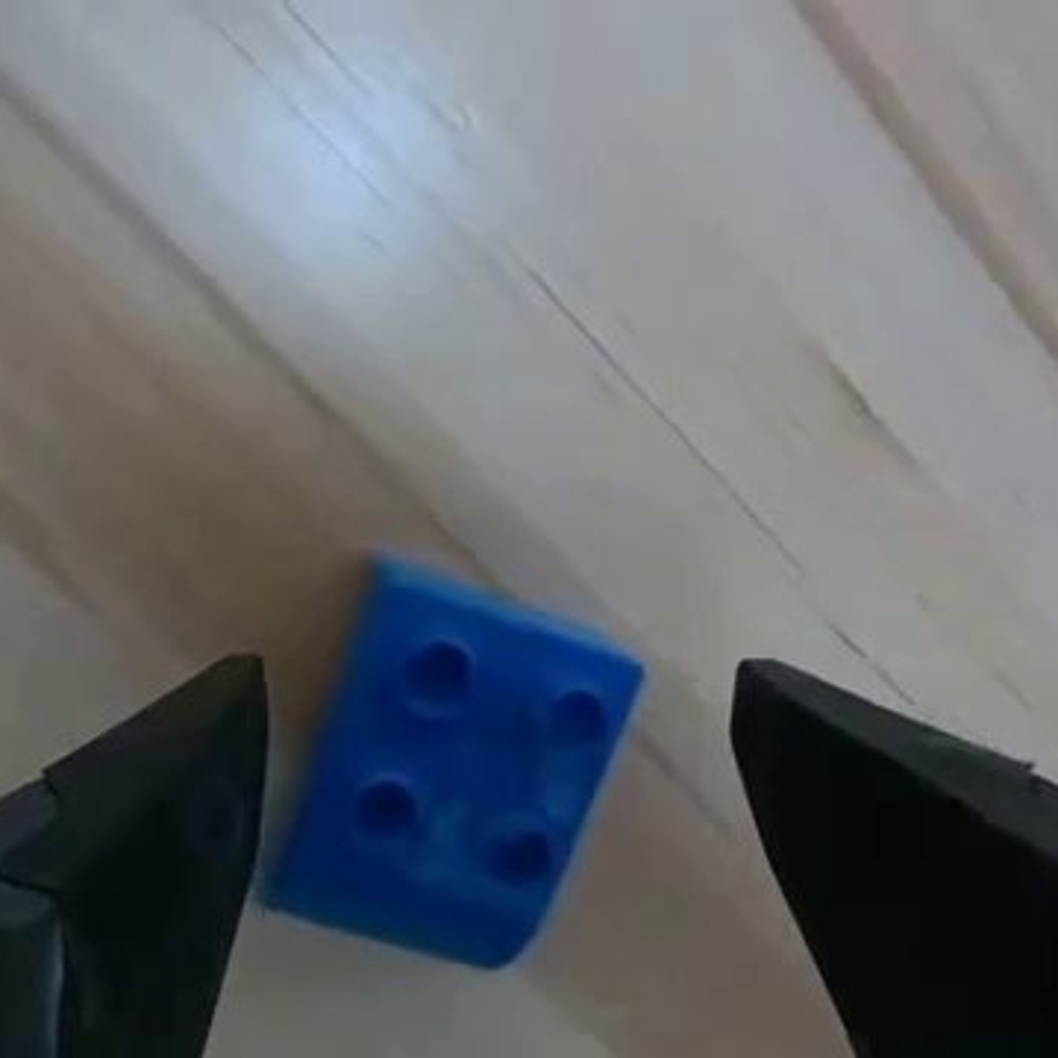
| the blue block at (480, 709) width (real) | 3 centimetres. |
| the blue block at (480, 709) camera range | 11 centimetres. |
